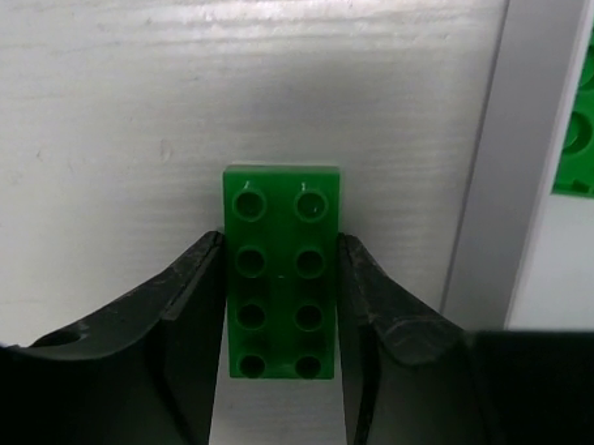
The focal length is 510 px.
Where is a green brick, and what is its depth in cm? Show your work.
Location: (280, 209)
Opposite edges: (281, 166), (281, 377)
Apparent span = 377 − 166 = 211 px
True span ≈ 6.0 cm
Distance from the camera = focal length × true span ÷ apparent span = 510 × 6.0 ÷ 211 = 14.5 cm
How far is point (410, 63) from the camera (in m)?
0.137
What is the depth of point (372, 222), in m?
0.149
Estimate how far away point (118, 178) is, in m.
0.147
